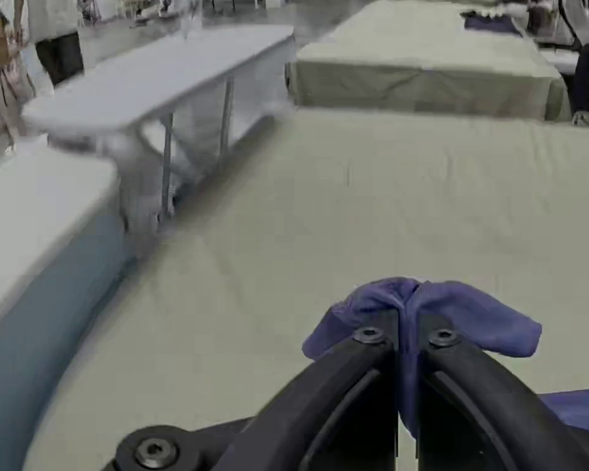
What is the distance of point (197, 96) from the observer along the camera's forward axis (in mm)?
581

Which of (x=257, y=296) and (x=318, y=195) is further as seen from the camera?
(x=318, y=195)

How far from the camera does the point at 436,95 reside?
1.17m

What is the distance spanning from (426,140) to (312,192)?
1.007ft

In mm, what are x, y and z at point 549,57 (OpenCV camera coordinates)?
(1486, -1048, 1506)

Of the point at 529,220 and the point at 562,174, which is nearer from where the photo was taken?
the point at 529,220

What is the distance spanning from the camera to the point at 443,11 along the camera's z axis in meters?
1.97

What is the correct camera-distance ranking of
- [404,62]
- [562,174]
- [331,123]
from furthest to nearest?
1. [404,62]
2. [331,123]
3. [562,174]

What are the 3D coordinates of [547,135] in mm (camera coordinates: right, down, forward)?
(613, -230, 677)

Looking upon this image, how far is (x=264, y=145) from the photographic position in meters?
0.81

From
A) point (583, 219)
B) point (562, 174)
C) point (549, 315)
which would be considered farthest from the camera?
point (562, 174)

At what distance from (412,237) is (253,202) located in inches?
11.78

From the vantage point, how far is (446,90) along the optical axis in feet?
3.75

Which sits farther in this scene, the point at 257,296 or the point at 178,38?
the point at 178,38

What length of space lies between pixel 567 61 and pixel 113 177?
2240mm

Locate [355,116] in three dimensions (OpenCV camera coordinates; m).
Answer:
(0.152, -0.308, 0.867)

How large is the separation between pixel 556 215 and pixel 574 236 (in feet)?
0.19

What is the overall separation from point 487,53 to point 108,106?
4.647 feet

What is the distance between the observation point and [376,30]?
160.6cm

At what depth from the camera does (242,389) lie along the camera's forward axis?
0.42 m

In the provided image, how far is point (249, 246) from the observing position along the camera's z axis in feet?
1.93

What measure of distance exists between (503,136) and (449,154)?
0.17 metres

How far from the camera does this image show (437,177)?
63.9cm
